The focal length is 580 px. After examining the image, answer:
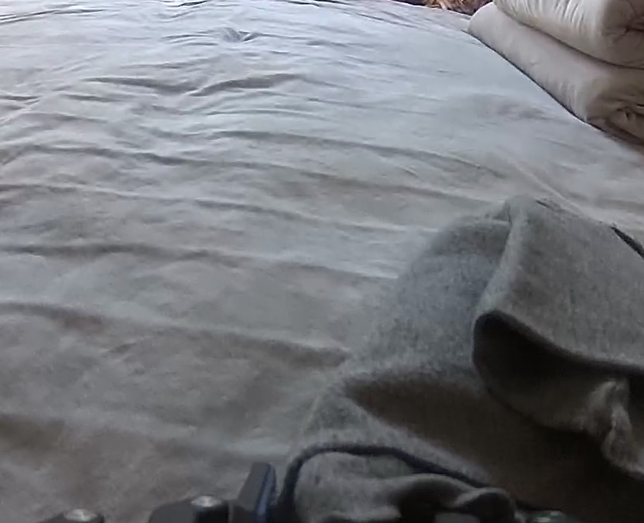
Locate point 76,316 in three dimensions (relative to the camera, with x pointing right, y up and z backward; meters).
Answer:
(-0.105, -0.021, -0.232)

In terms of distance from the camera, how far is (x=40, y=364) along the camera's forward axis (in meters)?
0.205

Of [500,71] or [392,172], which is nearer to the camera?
[392,172]

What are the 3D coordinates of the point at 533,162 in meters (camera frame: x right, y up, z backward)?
(0.190, 0.093, -0.494)

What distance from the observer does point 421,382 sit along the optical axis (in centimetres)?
14.9

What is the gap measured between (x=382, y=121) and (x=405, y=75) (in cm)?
21.2

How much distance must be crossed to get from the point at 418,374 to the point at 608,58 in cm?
67.9

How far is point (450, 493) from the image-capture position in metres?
0.108

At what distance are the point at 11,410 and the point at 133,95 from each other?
36.9 centimetres

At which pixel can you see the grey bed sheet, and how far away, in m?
(180,143), 0.405 m

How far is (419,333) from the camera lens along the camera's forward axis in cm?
16.5

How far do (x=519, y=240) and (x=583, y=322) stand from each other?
39mm

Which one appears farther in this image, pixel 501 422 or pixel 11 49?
pixel 11 49

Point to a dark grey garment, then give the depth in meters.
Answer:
(544, 367), 0.148 meters

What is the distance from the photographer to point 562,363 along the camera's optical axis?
148mm

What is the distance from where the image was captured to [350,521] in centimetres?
10.9

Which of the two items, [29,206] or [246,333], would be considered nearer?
[246,333]

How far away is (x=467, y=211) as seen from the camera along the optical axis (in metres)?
0.380

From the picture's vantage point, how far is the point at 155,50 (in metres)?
0.640
